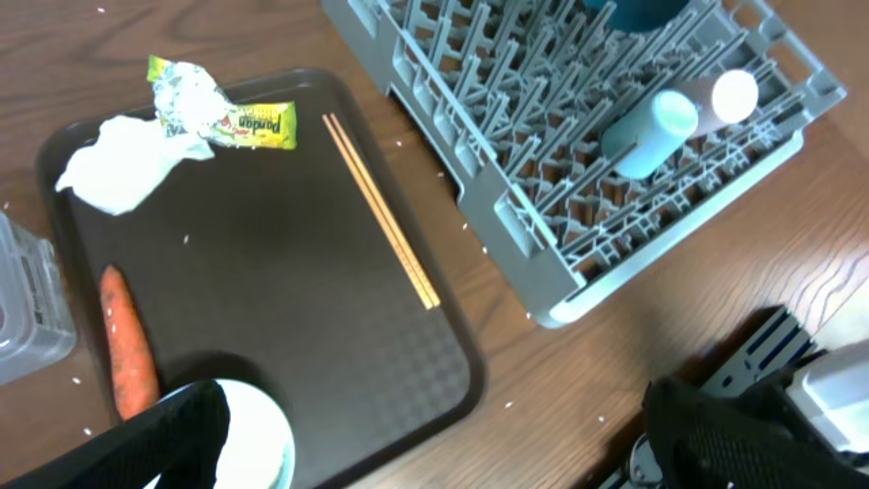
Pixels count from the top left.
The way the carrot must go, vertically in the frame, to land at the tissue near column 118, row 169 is up.
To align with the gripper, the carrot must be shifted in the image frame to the right.
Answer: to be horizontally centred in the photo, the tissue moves right.
